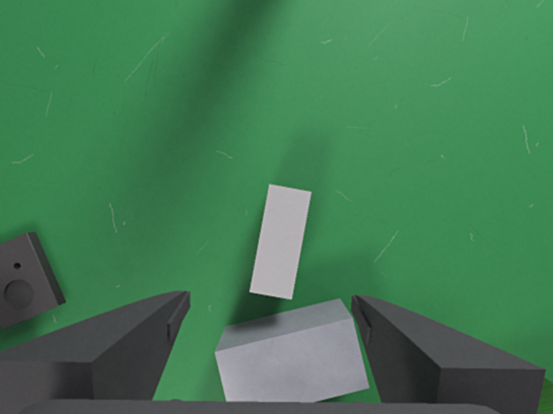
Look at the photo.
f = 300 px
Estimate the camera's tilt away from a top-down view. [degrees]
1
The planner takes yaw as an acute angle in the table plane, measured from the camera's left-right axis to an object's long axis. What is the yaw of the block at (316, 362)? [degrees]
13
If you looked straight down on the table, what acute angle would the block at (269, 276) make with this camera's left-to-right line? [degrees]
80
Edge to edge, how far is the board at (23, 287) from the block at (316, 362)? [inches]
5.6
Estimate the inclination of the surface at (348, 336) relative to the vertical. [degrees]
90
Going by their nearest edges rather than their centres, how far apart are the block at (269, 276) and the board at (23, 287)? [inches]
6.5
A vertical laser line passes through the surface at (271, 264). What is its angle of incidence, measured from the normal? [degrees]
0
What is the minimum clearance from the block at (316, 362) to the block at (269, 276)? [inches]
0.9
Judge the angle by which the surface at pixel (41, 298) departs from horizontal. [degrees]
0
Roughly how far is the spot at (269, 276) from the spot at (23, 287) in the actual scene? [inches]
8.5
